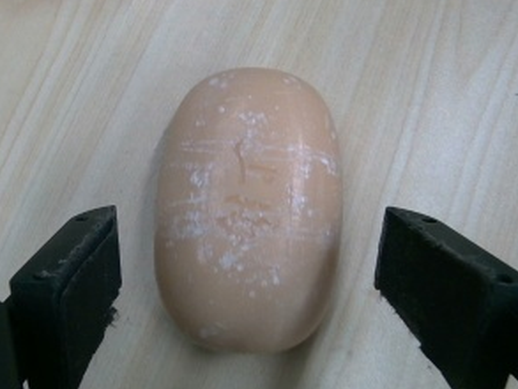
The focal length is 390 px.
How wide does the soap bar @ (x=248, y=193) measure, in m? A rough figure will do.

0.06

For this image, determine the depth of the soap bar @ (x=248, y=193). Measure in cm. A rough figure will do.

11

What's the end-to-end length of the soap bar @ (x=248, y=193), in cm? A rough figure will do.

9

